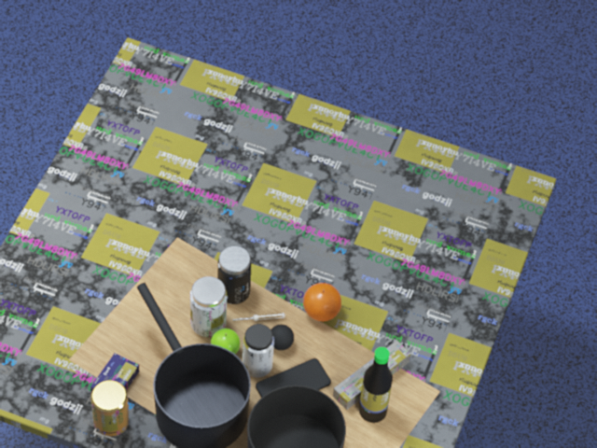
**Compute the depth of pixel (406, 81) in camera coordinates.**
5.21 m

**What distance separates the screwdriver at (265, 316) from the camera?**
3.80 m

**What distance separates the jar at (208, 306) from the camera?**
3.68 m

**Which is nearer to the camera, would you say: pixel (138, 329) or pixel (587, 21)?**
pixel (138, 329)

